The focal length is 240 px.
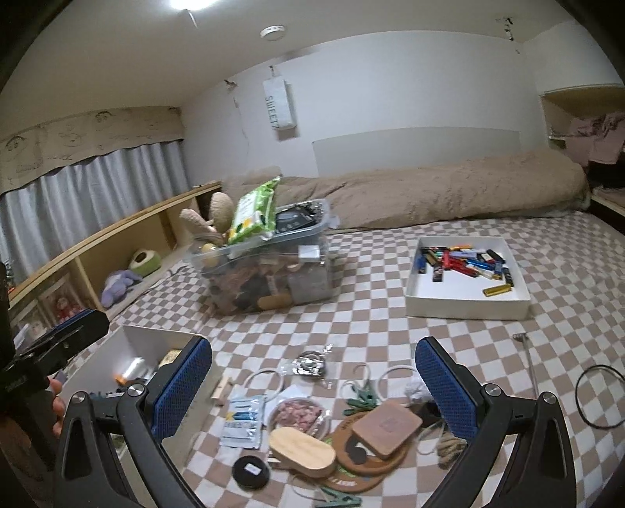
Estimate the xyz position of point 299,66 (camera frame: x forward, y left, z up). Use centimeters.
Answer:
(94.5, 8.2, 107.5)

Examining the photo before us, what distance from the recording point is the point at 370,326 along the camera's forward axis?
46.4 centimetres

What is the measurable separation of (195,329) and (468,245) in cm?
80.9

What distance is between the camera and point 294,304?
0.609 m

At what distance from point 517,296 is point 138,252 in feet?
4.540

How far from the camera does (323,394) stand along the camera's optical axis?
342 mm

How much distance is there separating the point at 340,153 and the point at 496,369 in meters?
1.160

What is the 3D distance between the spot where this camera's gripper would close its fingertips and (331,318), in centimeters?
39.8

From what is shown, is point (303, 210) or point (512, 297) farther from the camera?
point (303, 210)

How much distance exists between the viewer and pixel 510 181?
26.47 inches

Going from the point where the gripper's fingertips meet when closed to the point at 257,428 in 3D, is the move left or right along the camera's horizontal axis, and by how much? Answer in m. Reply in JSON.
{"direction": "left", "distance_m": 0.085}

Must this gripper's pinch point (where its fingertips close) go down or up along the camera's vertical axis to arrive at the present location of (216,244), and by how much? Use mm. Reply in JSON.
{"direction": "up", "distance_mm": 96}

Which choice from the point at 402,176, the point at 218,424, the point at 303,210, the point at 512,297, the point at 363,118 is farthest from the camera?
the point at 363,118

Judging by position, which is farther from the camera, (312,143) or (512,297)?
(312,143)

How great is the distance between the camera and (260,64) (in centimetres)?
96.6

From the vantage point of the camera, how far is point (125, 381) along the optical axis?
35.3 centimetres

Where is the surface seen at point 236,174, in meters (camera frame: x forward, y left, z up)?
(1.332, 0.475, 0.575)

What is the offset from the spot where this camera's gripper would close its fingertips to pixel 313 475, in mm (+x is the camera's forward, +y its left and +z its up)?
(70, 3, -197)

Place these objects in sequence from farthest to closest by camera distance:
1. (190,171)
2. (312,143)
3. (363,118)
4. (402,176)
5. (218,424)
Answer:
1. (190,171)
2. (312,143)
3. (363,118)
4. (402,176)
5. (218,424)

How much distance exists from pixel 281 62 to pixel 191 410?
1.494m

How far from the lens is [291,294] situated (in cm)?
60.0

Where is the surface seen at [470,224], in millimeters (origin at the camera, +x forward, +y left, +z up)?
(764, -590, 167)

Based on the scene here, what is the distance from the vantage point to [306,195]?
107.8 cm

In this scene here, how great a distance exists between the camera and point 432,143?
99.0 cm

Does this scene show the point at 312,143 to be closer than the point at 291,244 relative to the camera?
No

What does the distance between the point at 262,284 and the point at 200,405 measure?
13.03 inches

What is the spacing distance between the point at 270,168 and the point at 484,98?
1.251 metres
